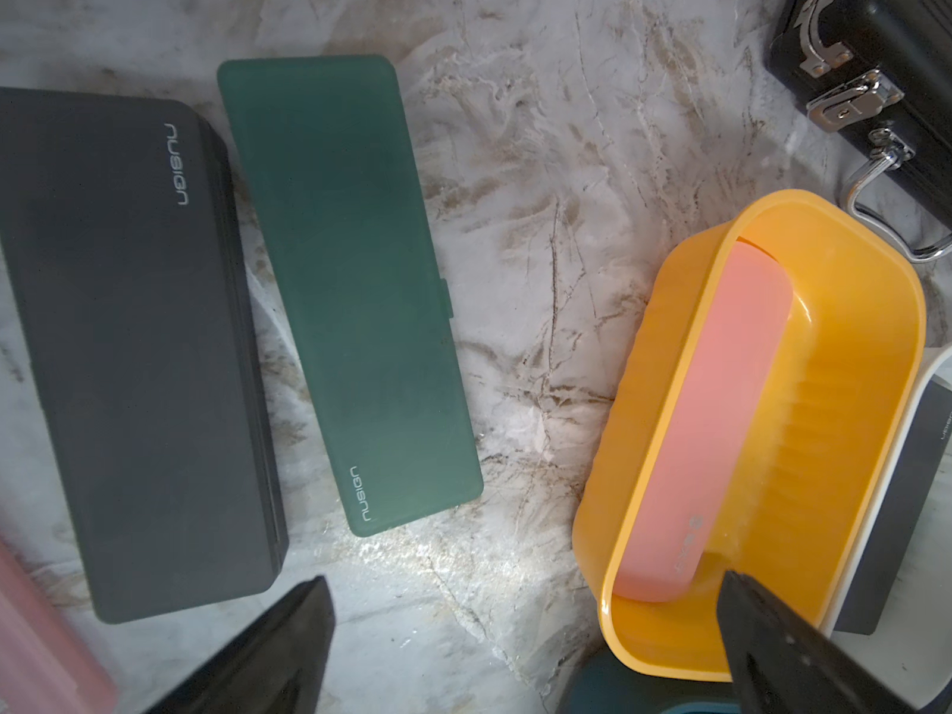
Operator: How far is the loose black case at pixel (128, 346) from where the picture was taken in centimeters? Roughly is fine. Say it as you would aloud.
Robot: Sixteen centimetres.
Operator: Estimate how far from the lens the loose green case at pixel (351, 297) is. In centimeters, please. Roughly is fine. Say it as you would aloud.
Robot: Eighteen centimetres.
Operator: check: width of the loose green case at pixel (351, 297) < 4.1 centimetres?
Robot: No.
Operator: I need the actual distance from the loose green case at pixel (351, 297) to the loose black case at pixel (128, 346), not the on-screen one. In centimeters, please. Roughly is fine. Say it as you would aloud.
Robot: Eight centimetres.
